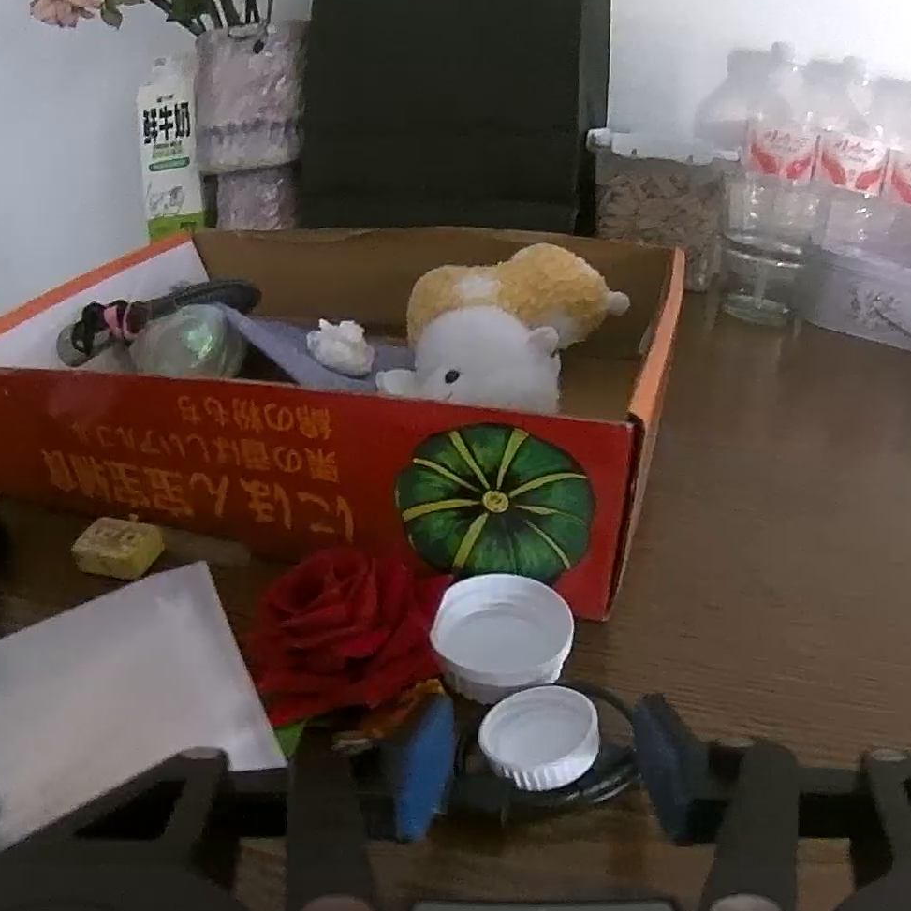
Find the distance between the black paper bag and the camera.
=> roughly 46.6cm
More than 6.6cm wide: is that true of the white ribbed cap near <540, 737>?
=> nope
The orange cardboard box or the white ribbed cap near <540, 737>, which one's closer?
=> the white ribbed cap
